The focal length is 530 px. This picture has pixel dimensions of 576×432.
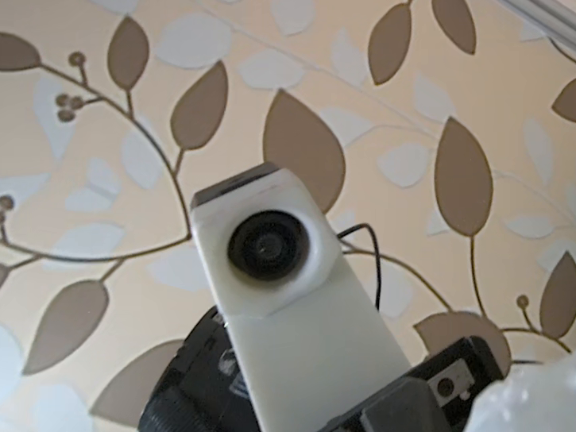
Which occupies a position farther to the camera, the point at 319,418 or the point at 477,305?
the point at 477,305

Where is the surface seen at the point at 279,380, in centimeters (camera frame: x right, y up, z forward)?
(0.0, -4.4, 16.7)

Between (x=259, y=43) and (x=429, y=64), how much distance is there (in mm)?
220

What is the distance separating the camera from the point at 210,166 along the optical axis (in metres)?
0.725

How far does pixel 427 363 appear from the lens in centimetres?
17.3

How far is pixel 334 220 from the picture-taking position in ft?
2.298

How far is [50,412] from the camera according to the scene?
0.720 m

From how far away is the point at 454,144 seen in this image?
27.22 inches

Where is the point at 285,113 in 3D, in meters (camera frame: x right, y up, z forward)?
(0.003, 0.122, 0.721)

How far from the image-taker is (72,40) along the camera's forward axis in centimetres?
76.0

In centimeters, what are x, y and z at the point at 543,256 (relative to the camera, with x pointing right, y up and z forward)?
(33.8, -5.4, 66.4)

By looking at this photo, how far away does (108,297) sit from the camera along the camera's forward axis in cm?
72.4

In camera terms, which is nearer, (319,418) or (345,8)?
(319,418)

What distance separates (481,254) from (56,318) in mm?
492

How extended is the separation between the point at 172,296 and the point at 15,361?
6.42 inches

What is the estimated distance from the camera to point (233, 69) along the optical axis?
735mm

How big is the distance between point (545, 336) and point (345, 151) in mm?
351

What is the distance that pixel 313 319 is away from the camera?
0.548 ft

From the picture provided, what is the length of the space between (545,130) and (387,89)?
0.746 feet

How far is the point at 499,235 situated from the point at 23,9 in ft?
2.056
